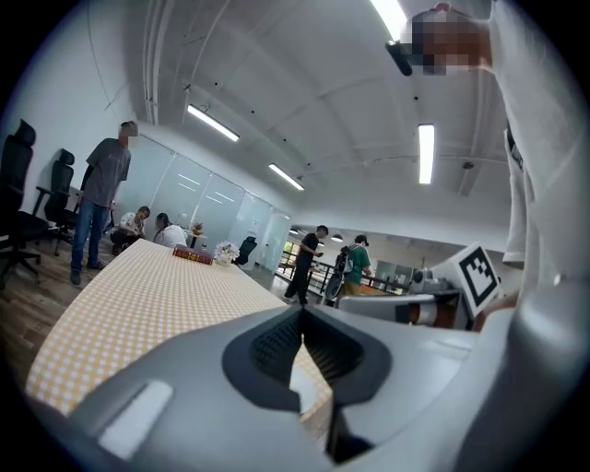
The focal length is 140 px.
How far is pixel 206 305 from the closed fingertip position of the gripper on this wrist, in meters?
0.486

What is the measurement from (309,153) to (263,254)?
12.289 ft

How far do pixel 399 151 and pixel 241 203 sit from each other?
13.899ft

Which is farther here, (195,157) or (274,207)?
(274,207)

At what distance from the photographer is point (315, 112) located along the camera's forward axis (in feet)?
7.243

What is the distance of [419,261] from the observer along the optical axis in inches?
169.08

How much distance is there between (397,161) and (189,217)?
516.4 cm

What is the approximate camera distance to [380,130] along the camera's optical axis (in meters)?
2.142

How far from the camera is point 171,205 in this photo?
255.2cm

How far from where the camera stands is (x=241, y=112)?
2.362m

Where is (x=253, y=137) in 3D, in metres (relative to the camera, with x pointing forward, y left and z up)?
(3.163, 1.183, 2.604)

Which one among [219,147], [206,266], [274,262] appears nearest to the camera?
[206,266]

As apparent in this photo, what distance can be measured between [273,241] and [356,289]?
3.611 meters

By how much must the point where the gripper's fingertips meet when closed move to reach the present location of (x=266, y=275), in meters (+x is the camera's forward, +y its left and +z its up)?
(4.295, 1.013, -1.252)

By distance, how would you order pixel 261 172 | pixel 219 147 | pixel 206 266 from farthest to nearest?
pixel 261 172, pixel 219 147, pixel 206 266

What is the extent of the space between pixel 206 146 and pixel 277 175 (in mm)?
2354

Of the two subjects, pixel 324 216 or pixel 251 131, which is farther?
pixel 324 216

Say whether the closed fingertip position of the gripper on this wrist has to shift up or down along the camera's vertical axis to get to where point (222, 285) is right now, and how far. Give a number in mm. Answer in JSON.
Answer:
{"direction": "down", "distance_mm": 207}

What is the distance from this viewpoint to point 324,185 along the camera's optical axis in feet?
15.294

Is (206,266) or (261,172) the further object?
(261,172)

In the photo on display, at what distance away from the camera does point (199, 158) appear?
9.257 ft

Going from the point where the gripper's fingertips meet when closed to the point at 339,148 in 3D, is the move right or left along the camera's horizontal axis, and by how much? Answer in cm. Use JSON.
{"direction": "right", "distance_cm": 101.3}

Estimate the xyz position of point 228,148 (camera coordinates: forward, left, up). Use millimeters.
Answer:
(3272, 1931, 2417)

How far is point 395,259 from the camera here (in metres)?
5.026

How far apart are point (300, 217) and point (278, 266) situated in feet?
6.658

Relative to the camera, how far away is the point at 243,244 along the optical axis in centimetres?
366.3

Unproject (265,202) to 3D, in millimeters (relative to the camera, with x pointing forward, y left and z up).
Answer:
(4396, 1028, 1082)
